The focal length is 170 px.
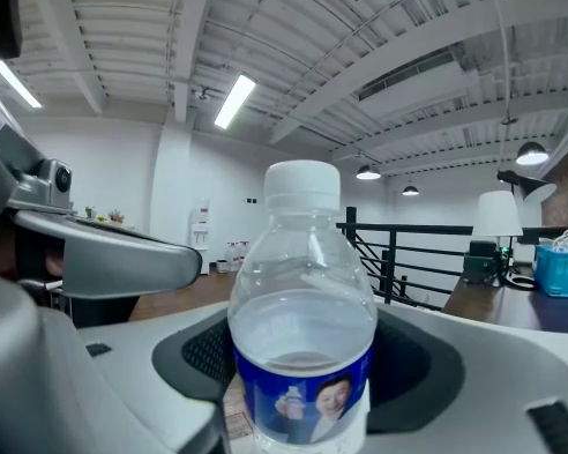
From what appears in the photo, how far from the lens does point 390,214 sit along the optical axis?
5.202m

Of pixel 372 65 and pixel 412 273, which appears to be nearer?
pixel 372 65

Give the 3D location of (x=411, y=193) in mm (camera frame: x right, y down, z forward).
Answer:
(3491, -886, 3965)

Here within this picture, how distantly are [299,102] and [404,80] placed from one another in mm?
1551

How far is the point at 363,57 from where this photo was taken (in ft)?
4.232

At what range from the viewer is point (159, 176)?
2493 mm

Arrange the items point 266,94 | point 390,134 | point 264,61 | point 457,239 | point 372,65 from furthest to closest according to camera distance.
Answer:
point 457,239 → point 390,134 → point 266,94 → point 264,61 → point 372,65

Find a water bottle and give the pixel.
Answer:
[301, 324]

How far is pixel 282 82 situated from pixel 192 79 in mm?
1194

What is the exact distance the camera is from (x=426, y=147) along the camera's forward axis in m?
2.951

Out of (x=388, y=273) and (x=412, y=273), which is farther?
(x=412, y=273)

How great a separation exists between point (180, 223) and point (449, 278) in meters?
5.918

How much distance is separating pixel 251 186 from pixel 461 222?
531.7 centimetres

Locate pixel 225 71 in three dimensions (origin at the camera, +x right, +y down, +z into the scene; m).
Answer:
(-0.803, -1.944, 1.695)

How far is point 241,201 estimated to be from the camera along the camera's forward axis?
3242 mm

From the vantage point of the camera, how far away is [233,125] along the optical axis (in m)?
2.943

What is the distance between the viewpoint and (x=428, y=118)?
6.574 feet

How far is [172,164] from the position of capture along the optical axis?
2557 millimetres
